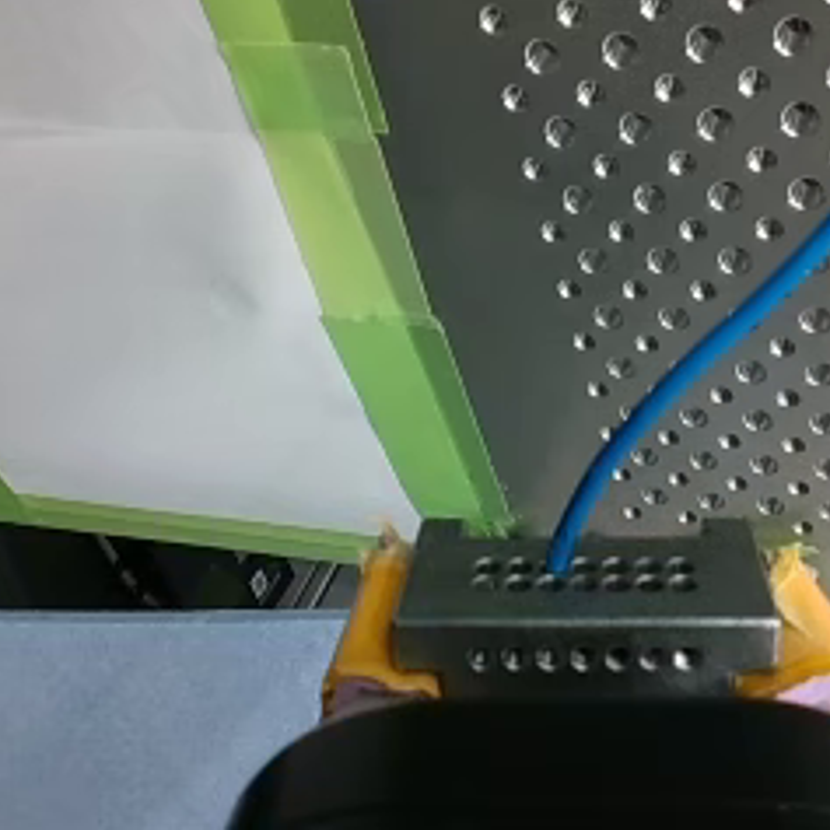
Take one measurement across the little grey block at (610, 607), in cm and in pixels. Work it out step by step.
Physical size ≈ 3.9 cm
Opposite edges: (400, 607), (772, 607)
Size in the image = 772 - 400 = 372 px
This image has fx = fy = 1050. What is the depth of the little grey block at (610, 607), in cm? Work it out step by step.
Depth = focal length * physical size / size in the image = 1050 * 3.9 / 372 = 11.0 cm
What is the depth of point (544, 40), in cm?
25.3
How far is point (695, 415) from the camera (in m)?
0.33
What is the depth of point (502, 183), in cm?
28.7
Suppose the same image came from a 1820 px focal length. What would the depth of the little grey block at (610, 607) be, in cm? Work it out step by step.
Depth = focal length * physical size / size in the image = 1820 * 3.9 / 372 = 19.1 cm
